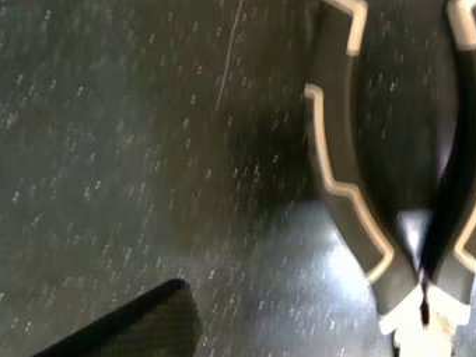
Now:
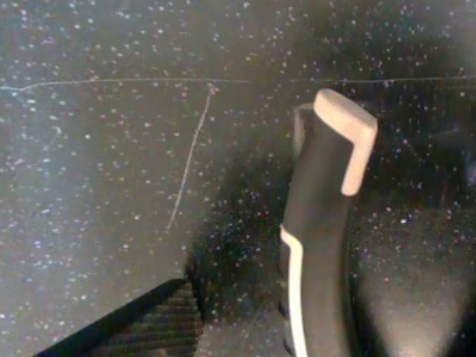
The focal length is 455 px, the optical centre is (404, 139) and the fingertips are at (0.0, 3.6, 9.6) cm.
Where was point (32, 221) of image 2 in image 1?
[117, 106]
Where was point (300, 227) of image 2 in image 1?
[320, 80]
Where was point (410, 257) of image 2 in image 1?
[399, 115]
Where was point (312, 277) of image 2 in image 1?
[332, 117]
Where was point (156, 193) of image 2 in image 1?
[206, 77]
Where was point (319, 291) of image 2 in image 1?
[337, 128]
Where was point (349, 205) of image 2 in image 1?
[352, 66]
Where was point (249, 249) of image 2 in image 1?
[279, 120]
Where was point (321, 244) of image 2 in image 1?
[335, 92]
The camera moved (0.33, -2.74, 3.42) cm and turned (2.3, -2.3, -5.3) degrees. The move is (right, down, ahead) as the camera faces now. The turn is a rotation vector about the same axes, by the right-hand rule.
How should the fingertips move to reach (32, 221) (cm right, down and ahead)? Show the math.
In image 1: (117, 106)
Lens distortion: small
Without the rotation = (117, 106) rotated by (-2.3, 2.3, 5.3) degrees = (146, 100)
Shift in y = 100 - 221 = -121 px
Pixels from centre = 100 - 139 = -39 px
Depth = (focal length * move down - pixels from centre * move ahead) / shift = (455 * (-2.74) - (-39) * 3.42) / (-121) = (-1246.7 - (-133.38)) / (-121) = -1113.32 / (-121) = 9.2 cm
Right of the camera = (x - centre x) * depth / focal length = (32 - 404) * 9.2 / 455 = -7.5 cm
Down from the camera = (y - centre y) * depth / focal length = (221 - 139) * 9.2 / 455 = 1.7 cm
From the fingertips = (right, down, depth) - fingertips = (-7.5, 1.7, 9.2) - (0.0, 3.6, 9.6) = (-7.5, -1.9, -0.4) cm
Between the fingers? no
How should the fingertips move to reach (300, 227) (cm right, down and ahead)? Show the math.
In image 1: (320, 80)
Lens distortion: small
Without the rotation = (320, 80) rotated by (-2.3, 2.3, 5.3) degrees = (344, 92)
Shift in y = 92 - 227 = -135 px
Pixels from centre = 92 - 139 = -47 px
Depth = (focal length * move down - pixels from centre * move ahead) / shift = (455 * (-2.74) - (-47) * 3.42) / (-135) = (-1246.7 - (-160.74)) / (-135) = -1085.96 / (-135) = 8.0 cm
Right of the camera = (x - centre x) * depth / focal length = (300 - 404) * 8.0 / 455 = -1.8 cm
Down from the camera = (y - centre y) * depth / focal length = (227 - 139) * 8.0 / 455 = 1.5 cm
From the fingertips = (right, down, depth) - fingertips = (-1.8, 1.5, 8.0) - (0.0, 3.6, 9.6) = (-1.8, -2.1, -1.6) cm
Between the fingers? no
